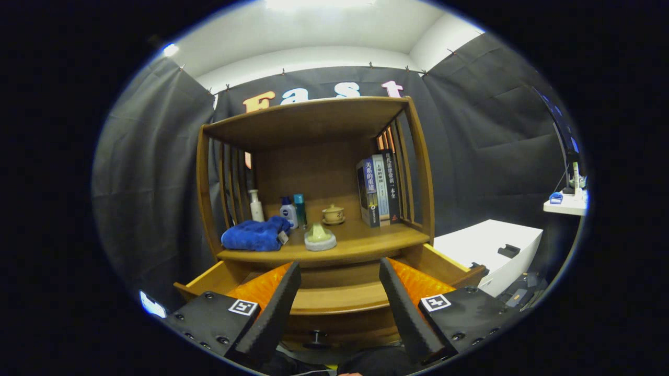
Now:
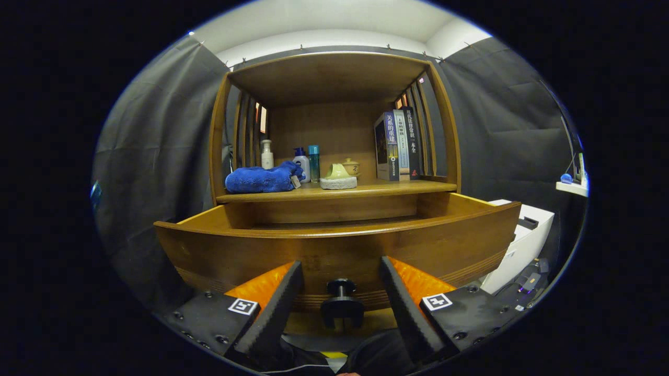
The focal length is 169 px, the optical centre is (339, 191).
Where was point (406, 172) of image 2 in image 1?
[387, 218]
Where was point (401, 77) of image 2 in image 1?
[379, 117]
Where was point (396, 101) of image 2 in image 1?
[377, 137]
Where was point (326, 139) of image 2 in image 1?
[311, 184]
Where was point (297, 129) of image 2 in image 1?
[282, 173]
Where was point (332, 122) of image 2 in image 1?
[315, 165]
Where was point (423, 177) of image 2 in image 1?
[402, 221]
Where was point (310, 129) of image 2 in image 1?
[294, 173]
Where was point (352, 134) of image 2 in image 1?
[336, 177]
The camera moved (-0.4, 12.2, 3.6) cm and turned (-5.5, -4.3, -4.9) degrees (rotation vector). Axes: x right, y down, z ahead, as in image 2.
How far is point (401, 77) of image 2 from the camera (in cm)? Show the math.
In image 1: (379, 117)
Lens distortion: too large to triangulate
Estimated depth ≈ 35.2 cm
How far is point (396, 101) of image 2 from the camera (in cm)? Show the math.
In image 1: (377, 137)
Lens distortion: too large to triangulate
Estimated depth ≈ 53.4 cm
